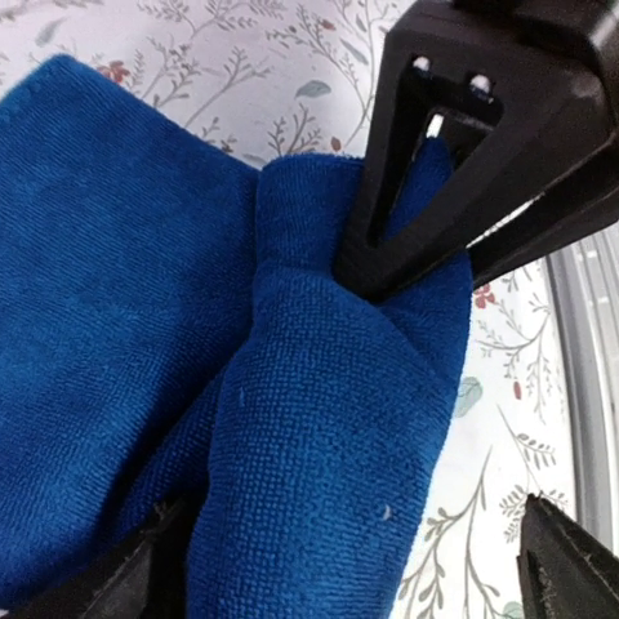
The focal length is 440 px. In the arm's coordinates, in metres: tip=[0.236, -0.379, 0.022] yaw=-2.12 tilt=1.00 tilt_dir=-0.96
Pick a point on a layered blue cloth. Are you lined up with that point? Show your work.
Layered blue cloth: at (115, 271)
Going straight down, the gripper lands at: (357, 525)
Gap right in the image ~ -0.063 m
Gap up in the image ~ 0.059 m
Image right, in the arm's axes = (cos(yaw), sin(yaw)) = (cos(-2.12), sin(-2.12)) = (-0.522, -0.853)
Image up, in the arm's axes = (-sin(yaw), cos(yaw)) = (0.853, -0.522)
Move = gap right * image right + gap up * image up = -0.063 * (-0.522, -0.853) + 0.059 * (0.853, -0.522) = (0.083, 0.023) m
Target = tip + move = (0.236, -0.379) + (0.083, 0.023) = (0.319, -0.356) m
Distance to move = sqrt(0.083**2 + 0.023**2) = 0.086 m
Lined up (within 0.02 m)? 0.086 >= 0.02, so no
